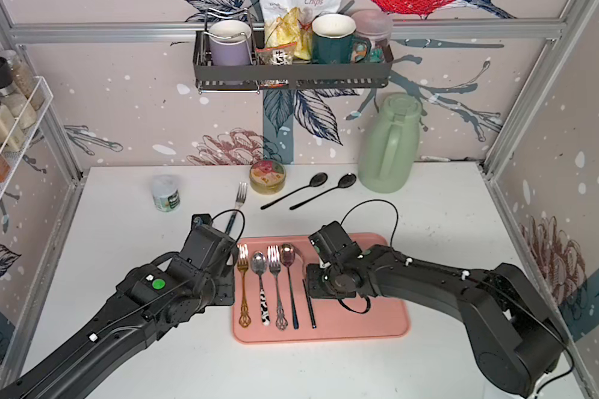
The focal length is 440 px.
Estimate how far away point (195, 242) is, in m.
0.59
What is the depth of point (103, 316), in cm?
50.0
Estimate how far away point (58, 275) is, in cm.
103.1
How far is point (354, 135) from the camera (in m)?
1.23
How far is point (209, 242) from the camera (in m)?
0.58
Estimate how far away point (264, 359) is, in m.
0.90
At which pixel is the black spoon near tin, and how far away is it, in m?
(320, 178), 1.203 m
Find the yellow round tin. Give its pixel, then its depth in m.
(267, 177), 1.170 m
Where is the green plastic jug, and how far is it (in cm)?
(387, 154), 102.2 cm
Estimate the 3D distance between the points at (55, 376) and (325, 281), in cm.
51.3
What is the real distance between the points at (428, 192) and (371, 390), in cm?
56.9
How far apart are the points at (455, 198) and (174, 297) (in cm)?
90.7
